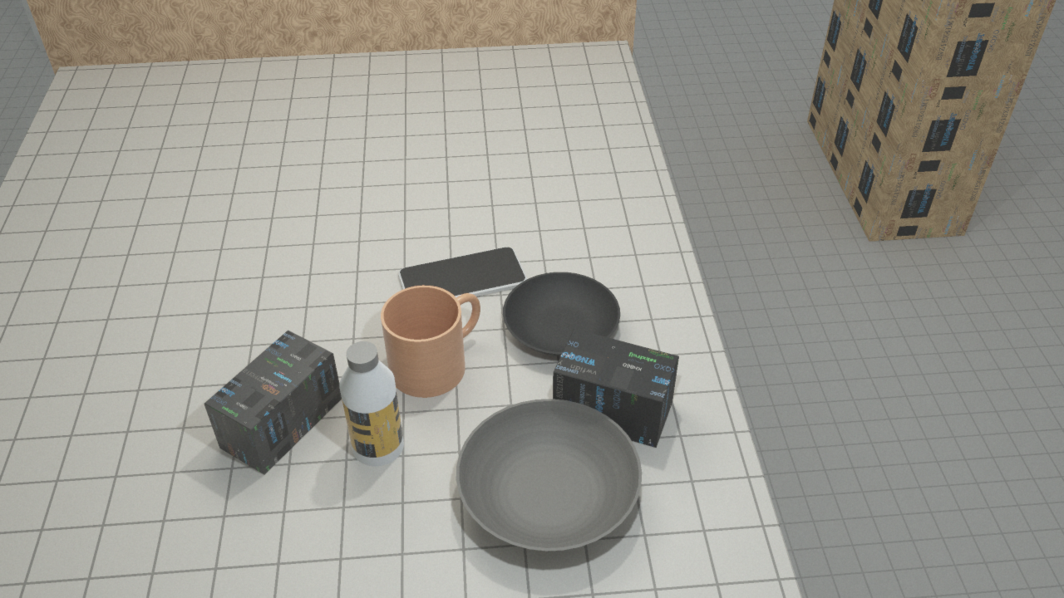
further back: the surface at (587, 48) or the bowl @ (549, 474)	the surface at (587, 48)
excess range of the phone @ (468, 272) relative to the mug @ (430, 356)	0.182 m
deeper of the surface at (375, 355) and the surface at (929, 321)	the surface at (929, 321)
measured distance the phone @ (468, 272) to the surface at (375, 355)	0.311 m
line length the mug @ (430, 356) to the bowl @ (549, 474)	0.179 m
the surface at (499, 435) depth	1.043 m
